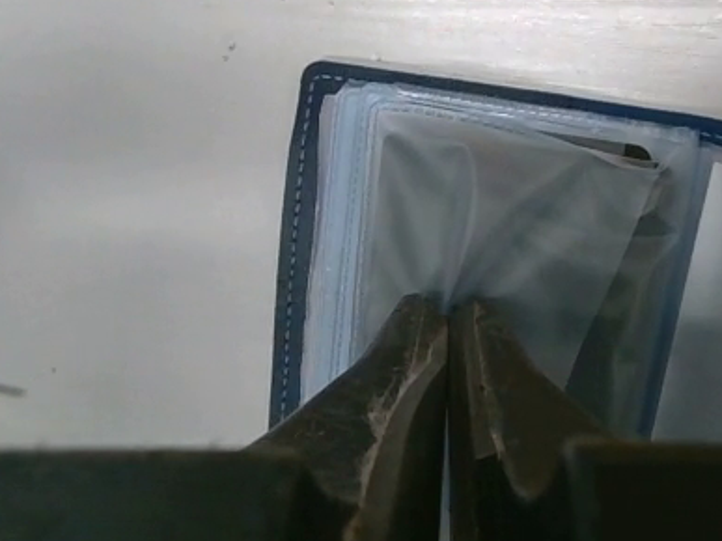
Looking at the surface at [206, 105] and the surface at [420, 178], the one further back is the surface at [206, 105].
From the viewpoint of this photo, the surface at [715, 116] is 14.3 cm away.
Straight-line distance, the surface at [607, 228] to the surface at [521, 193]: 1.8 cm.
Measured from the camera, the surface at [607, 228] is 14.8 cm away.
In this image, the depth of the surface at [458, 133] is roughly 15.7 cm.
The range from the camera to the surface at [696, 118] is 14.4 cm.
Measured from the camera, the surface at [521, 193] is 15.2 cm away.
